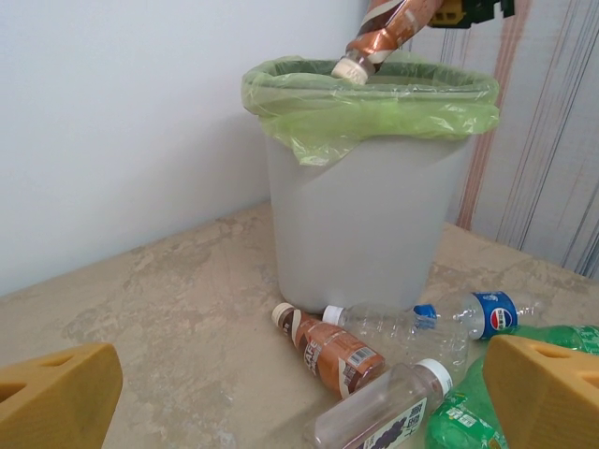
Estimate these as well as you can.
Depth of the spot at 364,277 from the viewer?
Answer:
44.1 centimetres
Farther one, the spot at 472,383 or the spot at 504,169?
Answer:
the spot at 504,169
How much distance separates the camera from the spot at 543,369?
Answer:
7.2 centimetres
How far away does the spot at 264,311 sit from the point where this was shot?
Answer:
50.5 centimetres
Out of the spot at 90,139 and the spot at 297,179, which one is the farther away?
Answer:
the spot at 90,139
